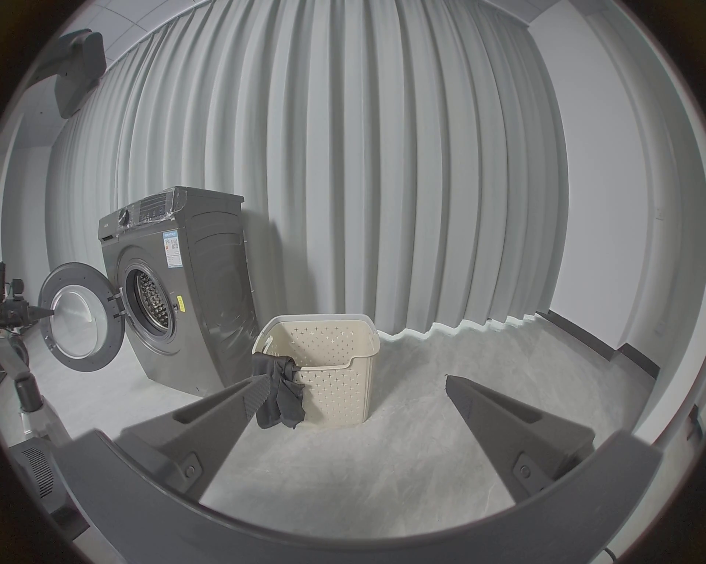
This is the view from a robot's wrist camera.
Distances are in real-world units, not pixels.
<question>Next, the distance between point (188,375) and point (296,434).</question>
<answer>roughly 51.7 cm</answer>
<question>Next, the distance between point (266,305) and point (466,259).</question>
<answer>roughly 124.3 cm</answer>
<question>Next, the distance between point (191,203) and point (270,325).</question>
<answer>roughly 50.0 cm</answer>
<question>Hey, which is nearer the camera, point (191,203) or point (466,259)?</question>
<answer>Point (191,203) is closest.</answer>
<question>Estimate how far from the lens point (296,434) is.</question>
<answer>Depth: 56.6 cm.</answer>
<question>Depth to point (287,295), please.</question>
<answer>Roughly 105.1 cm from the viewpoint.</answer>
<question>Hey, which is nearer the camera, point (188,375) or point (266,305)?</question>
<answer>Point (188,375) is in front.</answer>
